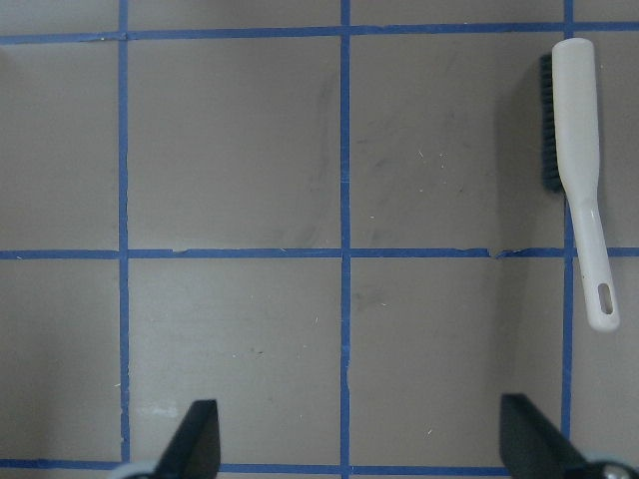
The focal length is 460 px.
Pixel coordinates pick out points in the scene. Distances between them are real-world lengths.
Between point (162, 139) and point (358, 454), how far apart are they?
40.5 centimetres

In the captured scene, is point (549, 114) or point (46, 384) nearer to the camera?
point (549, 114)

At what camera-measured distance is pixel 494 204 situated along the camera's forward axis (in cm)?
49.1

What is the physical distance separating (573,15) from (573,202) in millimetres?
205

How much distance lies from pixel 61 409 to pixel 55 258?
17.0cm

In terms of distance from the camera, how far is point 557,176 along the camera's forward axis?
0.482m

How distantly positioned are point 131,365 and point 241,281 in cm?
15.5

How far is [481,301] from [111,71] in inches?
18.55

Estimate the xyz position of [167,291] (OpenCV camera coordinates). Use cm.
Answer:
(-16.8, 5.6, 50.8)

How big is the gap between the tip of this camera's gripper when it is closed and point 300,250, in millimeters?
345

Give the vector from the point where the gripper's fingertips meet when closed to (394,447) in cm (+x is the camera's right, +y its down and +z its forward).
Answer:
(6.8, 16.7, 34.2)

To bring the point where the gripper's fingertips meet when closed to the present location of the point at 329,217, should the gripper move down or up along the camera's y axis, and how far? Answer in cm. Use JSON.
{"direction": "up", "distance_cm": 8.4}

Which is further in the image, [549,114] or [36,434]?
[36,434]

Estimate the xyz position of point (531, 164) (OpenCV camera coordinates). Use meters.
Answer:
(0.222, -0.081, 0.488)

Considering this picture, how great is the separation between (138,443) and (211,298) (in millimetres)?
183

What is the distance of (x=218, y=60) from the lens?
0.498 meters

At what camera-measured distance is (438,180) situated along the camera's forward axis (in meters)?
0.493

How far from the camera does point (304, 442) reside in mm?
507

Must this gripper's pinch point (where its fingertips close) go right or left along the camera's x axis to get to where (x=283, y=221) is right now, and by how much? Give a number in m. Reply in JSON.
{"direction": "left", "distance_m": 0.053}

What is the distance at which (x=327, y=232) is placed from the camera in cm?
49.9

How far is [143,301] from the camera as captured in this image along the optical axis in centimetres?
51.0

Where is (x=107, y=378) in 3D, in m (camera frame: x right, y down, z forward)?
(-0.237, 0.153, 0.514)

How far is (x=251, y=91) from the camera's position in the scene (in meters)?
0.498

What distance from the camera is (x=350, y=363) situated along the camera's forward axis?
1.647 ft
